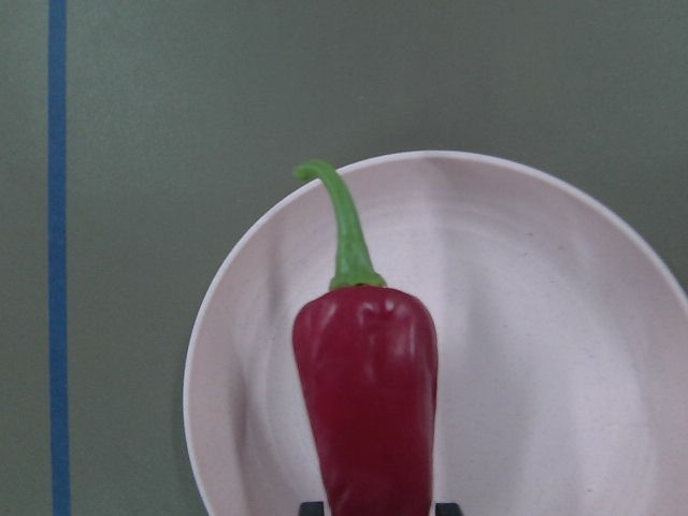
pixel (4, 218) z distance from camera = 0.252 meters
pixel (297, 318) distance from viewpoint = 0.152 meters
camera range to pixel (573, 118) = 0.206 meters
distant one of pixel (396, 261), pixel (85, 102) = pixel (85, 102)
